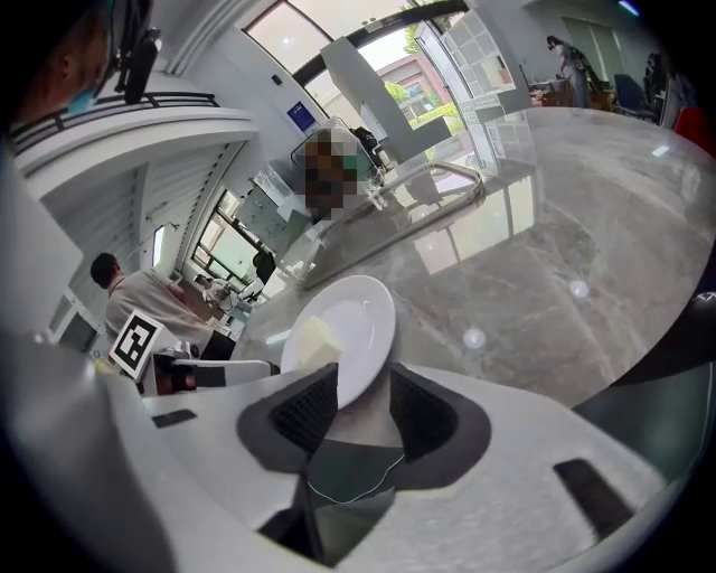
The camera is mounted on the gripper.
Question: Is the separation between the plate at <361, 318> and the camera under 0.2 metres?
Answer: yes

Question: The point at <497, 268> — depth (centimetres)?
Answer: roughly 11.6 centimetres

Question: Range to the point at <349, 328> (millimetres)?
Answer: roughly 165 millimetres

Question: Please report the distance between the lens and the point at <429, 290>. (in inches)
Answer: roughly 5.8 inches

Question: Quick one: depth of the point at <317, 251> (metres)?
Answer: roughly 0.405 metres

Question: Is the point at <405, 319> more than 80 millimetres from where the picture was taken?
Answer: yes

